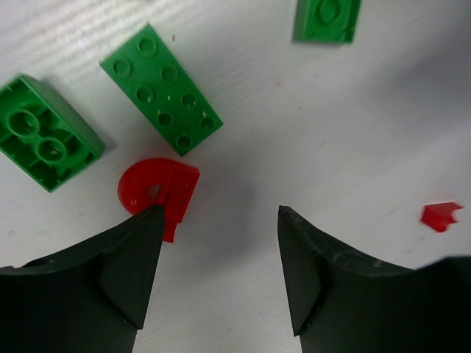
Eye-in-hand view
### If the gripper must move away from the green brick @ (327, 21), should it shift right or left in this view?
left

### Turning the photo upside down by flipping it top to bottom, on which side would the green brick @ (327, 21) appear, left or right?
right

